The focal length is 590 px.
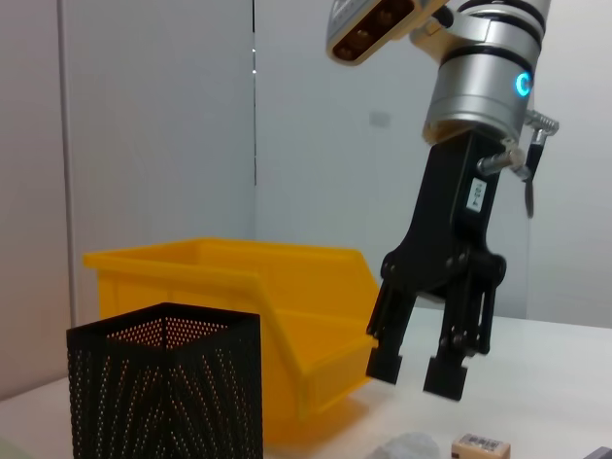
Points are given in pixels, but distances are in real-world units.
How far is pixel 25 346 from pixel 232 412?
0.296 metres

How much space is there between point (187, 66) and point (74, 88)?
0.203 metres

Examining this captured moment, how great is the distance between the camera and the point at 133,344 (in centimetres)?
27.6

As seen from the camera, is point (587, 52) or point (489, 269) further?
point (587, 52)

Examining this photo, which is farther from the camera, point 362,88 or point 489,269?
point 362,88

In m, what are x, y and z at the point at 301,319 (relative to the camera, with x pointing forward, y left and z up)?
(0.518, 0.004, -0.079)

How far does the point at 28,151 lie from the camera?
0.515 m

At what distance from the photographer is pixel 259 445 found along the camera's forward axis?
1.071 feet

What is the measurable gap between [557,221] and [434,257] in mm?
665

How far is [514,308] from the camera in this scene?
791 mm

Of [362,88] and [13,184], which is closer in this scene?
[13,184]

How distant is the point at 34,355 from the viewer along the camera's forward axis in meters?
0.523

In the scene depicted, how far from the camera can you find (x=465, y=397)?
19.42 inches

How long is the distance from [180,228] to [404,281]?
44.5cm

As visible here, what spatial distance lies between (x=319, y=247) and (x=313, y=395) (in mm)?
162

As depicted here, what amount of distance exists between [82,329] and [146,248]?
225 millimetres

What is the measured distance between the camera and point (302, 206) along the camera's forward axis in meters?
0.893

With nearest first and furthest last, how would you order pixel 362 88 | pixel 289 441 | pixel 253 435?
1. pixel 253 435
2. pixel 289 441
3. pixel 362 88

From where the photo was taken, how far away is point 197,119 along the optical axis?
2.496 feet

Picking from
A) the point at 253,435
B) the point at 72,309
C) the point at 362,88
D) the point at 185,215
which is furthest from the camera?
the point at 362,88

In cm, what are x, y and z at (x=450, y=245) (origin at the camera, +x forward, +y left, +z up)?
(32.3, -7.8, -0.9)

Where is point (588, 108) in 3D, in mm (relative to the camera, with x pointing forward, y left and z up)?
(891, -418, 179)

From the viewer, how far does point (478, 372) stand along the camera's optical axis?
1.805ft
